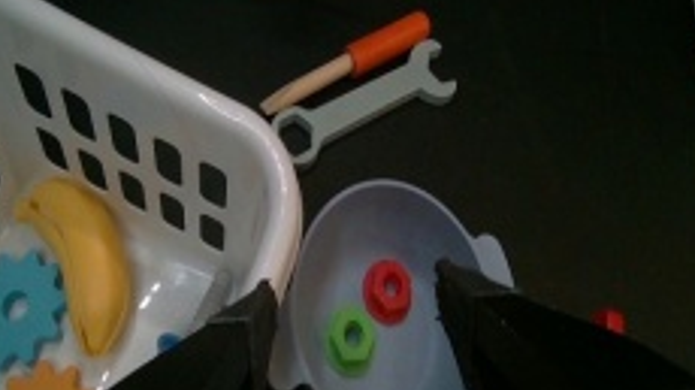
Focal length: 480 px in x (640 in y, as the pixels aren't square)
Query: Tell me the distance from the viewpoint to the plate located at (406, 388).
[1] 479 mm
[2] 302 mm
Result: 2
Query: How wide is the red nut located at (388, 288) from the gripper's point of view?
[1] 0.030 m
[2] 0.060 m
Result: 1
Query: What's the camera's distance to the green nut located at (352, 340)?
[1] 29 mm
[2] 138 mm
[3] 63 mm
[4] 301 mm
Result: 4
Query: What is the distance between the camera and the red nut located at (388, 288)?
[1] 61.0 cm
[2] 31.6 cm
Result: 2
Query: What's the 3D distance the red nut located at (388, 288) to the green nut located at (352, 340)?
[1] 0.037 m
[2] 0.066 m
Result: 1
